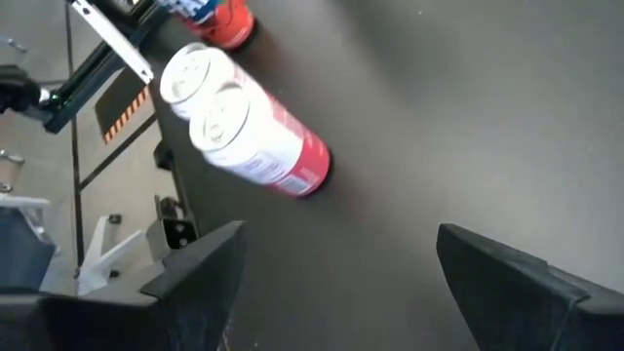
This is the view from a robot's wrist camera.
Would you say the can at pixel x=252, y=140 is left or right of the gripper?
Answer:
The answer is left.
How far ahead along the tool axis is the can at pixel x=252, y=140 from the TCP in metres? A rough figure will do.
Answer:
0.12 m forward.
